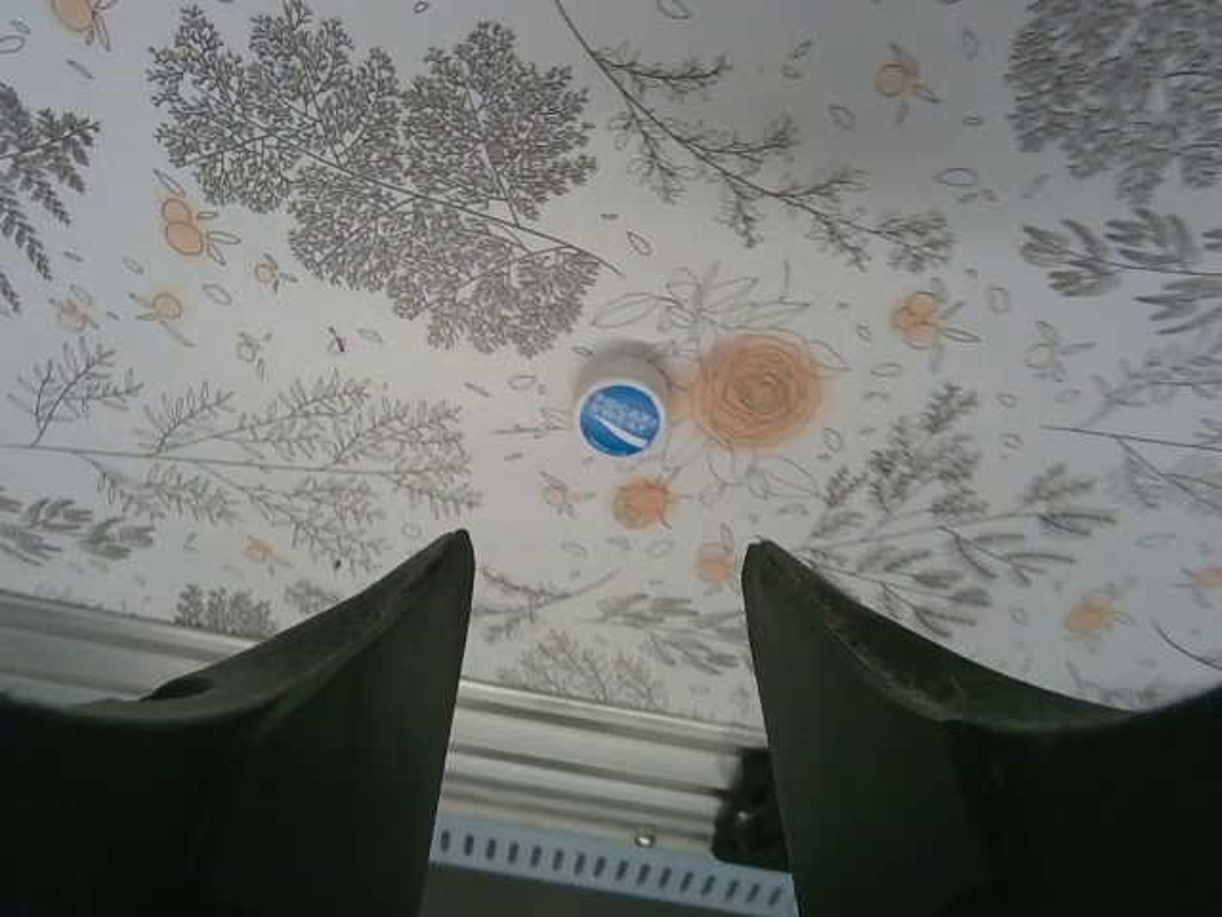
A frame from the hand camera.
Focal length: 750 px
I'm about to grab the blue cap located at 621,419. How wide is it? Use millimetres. 25 millimetres wide.
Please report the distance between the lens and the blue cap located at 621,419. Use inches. The depth is 8.9 inches.
